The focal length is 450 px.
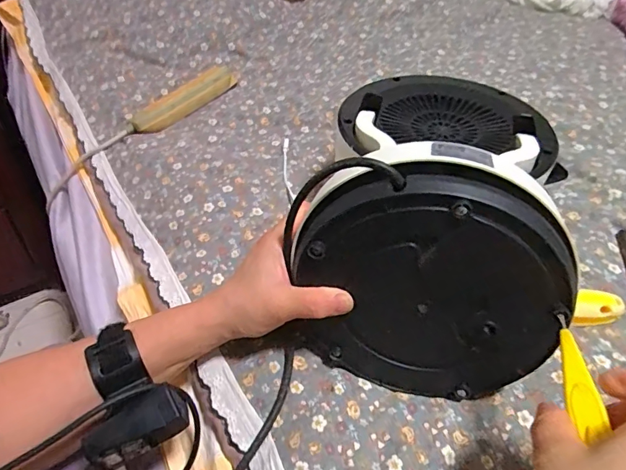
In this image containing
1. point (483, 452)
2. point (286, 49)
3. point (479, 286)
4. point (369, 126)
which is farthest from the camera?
point (286, 49)

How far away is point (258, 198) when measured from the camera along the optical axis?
0.513 meters

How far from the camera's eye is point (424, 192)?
0.281 meters

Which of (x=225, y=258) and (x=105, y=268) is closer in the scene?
(x=225, y=258)

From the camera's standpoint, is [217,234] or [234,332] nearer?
[234,332]

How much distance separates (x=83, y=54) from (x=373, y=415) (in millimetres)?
742

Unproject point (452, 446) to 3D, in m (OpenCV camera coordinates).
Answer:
(0.104, 0.158, 0.347)

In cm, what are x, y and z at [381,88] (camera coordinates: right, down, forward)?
(7.4, -16.1, 49.7)

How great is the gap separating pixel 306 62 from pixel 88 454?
2.248 ft

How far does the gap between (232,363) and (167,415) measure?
0.080m

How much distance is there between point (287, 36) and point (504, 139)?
1.762 feet

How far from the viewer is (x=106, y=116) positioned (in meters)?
0.679

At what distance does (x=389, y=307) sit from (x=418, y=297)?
2.3 cm

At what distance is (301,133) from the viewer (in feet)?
2.078

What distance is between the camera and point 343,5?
0.881 meters

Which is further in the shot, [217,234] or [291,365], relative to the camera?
[217,234]

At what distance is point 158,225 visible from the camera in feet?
1.694

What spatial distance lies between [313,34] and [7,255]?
797mm

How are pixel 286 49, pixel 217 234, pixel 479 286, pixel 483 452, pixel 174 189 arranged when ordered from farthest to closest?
1. pixel 286 49
2. pixel 174 189
3. pixel 217 234
4. pixel 483 452
5. pixel 479 286

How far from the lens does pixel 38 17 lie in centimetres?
84.5

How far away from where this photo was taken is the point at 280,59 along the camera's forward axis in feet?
2.622

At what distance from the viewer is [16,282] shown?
100.1 centimetres

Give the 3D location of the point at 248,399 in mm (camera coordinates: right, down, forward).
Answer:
(-54, 137, 379)
